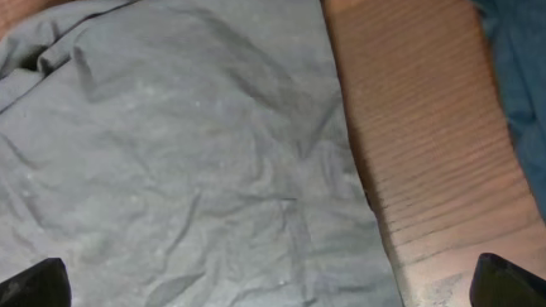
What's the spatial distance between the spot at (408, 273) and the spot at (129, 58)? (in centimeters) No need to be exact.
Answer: approximately 23 centimetres
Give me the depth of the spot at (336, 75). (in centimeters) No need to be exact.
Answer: approximately 25 centimetres
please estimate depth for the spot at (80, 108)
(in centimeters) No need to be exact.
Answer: approximately 28 centimetres
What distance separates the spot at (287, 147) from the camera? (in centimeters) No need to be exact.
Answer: approximately 26 centimetres
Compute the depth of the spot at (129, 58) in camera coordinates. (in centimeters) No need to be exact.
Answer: approximately 27 centimetres
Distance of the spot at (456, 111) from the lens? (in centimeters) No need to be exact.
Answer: approximately 24 centimetres
